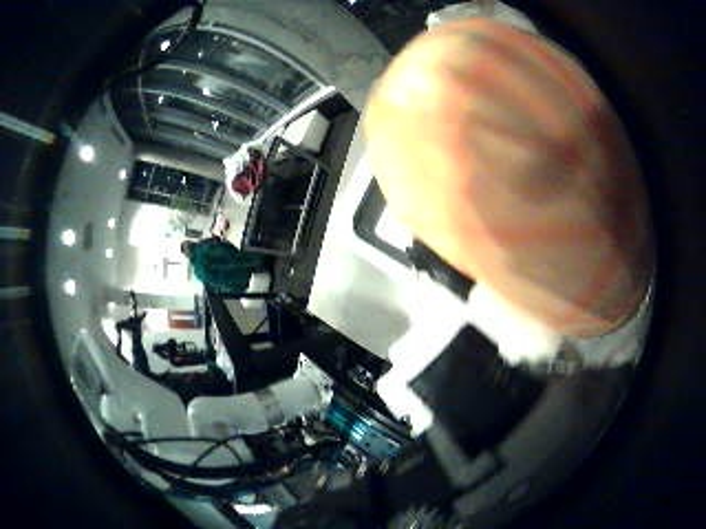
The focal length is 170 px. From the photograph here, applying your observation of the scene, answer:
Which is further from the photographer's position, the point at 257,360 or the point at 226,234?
the point at 226,234

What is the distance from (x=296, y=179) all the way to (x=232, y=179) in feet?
3.203

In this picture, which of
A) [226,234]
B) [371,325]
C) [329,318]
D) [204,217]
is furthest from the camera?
[204,217]

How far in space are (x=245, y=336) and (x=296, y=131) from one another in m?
2.143

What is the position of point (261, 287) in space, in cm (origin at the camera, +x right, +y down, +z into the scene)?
(-109.2, 32.9, 187.0)

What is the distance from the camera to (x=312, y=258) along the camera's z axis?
5.278 feet

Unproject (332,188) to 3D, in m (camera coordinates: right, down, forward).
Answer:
(-0.185, -0.721, 1.561)

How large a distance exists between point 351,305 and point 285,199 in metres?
2.044

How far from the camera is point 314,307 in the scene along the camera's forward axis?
1.658 ft

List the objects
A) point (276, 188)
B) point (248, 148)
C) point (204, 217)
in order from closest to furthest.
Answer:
point (248, 148), point (276, 188), point (204, 217)

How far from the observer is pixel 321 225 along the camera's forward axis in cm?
158.9

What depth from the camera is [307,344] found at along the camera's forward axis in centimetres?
67.6

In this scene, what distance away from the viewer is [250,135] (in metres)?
3.337

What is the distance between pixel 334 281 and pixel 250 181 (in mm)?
1169

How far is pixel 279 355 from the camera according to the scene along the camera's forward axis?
0.556 meters

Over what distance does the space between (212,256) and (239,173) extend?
954mm

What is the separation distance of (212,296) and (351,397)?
41.47 inches

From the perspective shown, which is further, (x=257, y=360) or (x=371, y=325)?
(x=257, y=360)

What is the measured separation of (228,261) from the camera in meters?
1.568

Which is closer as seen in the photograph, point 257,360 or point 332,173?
point 257,360

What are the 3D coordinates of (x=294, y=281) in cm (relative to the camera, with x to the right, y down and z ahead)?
(-61.0, 22.0, 174.3)

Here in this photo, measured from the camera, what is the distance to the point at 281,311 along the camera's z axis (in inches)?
48.11

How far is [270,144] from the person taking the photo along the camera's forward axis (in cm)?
111.8
